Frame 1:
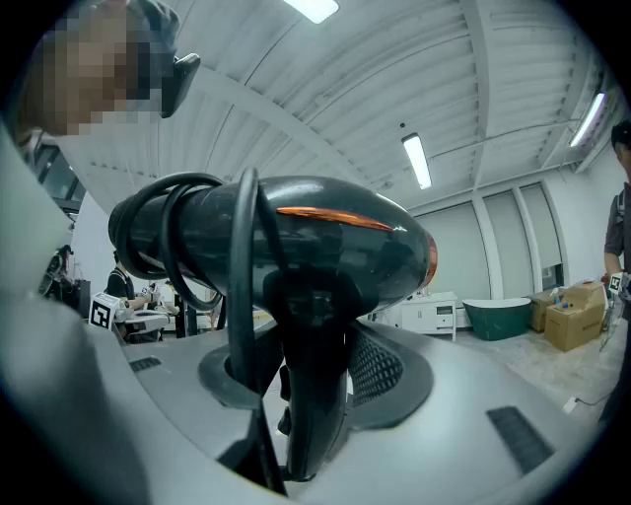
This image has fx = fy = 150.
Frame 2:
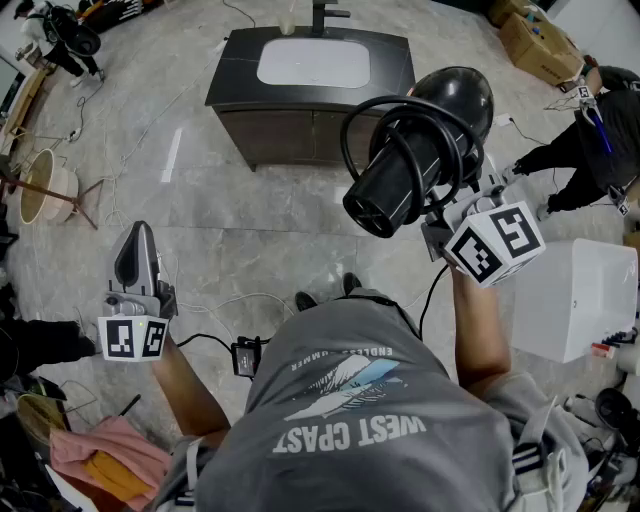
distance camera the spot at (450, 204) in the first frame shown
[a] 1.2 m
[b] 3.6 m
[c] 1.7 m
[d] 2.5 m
d
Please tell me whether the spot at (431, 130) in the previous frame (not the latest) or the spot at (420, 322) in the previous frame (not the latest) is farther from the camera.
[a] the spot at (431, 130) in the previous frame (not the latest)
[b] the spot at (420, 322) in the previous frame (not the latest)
b
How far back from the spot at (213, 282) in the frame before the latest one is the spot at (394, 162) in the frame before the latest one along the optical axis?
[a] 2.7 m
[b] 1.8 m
b
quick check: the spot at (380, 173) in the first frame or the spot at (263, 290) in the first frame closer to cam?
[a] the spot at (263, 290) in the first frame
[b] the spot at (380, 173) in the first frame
a
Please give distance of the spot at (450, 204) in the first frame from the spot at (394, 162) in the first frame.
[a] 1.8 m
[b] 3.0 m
a
